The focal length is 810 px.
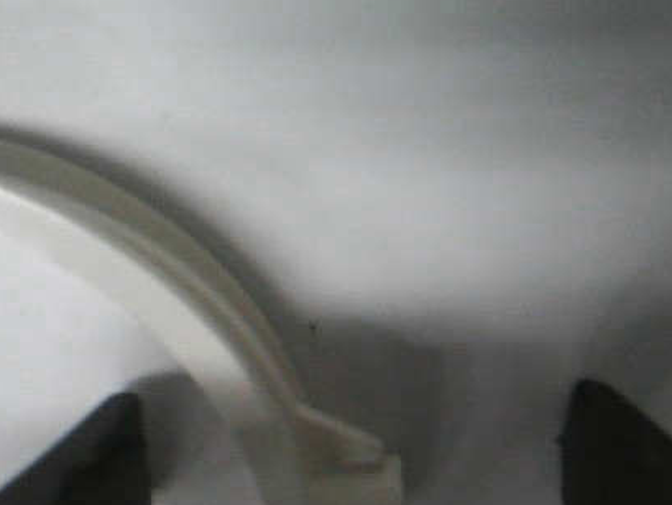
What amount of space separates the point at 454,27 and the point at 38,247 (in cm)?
6.4

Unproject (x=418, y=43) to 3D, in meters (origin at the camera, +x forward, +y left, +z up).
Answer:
(0.116, -0.012, 0.030)

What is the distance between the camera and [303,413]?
0.380 feet

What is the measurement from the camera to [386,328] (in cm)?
12.6

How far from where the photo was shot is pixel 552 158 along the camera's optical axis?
12.0 cm

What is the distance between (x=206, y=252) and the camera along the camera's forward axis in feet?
0.39

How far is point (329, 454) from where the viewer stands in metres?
0.12

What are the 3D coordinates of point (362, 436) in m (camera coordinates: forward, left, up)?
(0.120, -0.004, -0.027)

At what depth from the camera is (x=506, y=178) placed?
0.397 ft

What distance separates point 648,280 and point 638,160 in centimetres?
1.9

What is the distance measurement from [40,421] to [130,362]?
0.058ft

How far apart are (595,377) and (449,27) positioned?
2.34 inches

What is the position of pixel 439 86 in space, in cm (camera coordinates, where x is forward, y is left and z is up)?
(11.7, -1.5, 2.4)

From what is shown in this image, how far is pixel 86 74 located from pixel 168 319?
0.126 ft

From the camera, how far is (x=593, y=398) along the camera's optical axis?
10.8 centimetres

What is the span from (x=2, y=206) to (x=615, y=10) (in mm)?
87

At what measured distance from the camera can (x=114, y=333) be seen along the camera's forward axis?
0.415ft

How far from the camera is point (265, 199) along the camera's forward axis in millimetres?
121
